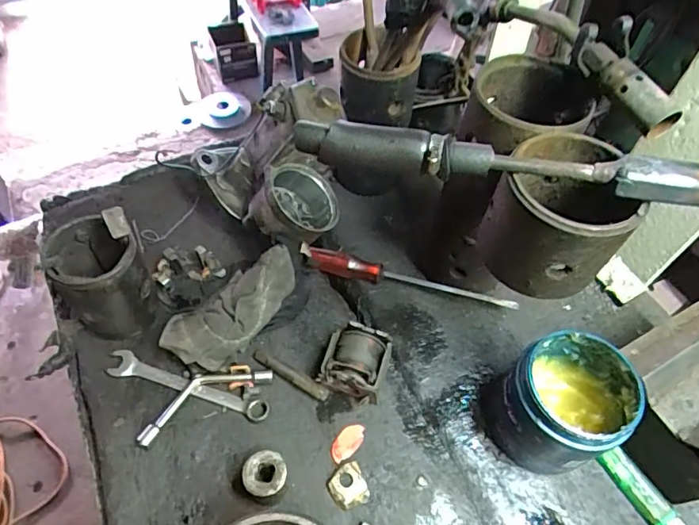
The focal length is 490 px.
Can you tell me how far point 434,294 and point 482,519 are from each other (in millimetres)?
214

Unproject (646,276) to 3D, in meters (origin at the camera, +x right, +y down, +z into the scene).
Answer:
(0.410, 0.019, 0.672)

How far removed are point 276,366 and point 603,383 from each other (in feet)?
0.96

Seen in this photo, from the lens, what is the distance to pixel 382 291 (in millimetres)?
524

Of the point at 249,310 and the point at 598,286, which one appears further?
the point at 598,286

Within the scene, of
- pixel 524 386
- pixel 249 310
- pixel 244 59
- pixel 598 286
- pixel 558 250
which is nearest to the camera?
pixel 558 250

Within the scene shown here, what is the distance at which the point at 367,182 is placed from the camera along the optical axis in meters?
0.59

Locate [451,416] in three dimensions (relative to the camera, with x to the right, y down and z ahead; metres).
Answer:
(0.094, 0.143, 0.450)

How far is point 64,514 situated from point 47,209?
0.90 m

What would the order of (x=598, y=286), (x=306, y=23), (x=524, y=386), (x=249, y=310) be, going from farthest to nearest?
(x=306, y=23), (x=598, y=286), (x=249, y=310), (x=524, y=386)

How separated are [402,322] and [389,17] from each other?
28.6 cm

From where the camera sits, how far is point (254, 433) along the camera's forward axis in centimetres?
44.9

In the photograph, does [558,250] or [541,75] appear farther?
[541,75]

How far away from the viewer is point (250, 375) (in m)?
0.47

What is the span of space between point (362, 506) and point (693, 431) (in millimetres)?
267

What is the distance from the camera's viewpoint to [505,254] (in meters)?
0.35

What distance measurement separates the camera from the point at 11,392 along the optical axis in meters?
1.29

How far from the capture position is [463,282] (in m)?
0.50

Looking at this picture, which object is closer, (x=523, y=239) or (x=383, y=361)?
(x=523, y=239)

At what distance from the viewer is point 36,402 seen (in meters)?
1.28

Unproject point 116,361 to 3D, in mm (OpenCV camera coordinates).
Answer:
(-230, 98, 482)

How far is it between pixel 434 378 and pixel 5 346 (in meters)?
1.39

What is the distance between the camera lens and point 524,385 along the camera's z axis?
37.5cm
